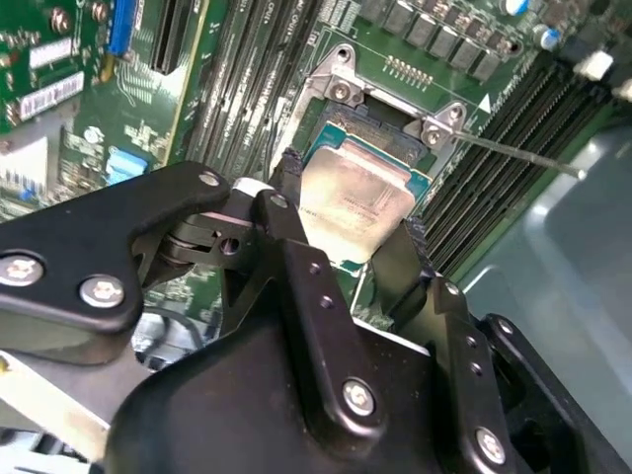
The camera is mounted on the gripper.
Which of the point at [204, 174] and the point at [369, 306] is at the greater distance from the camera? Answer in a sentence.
The point at [369, 306] is the farther one.
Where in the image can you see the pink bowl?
I don't see any pink bowl in this image.
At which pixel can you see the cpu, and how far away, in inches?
[355, 188], 5.6 in
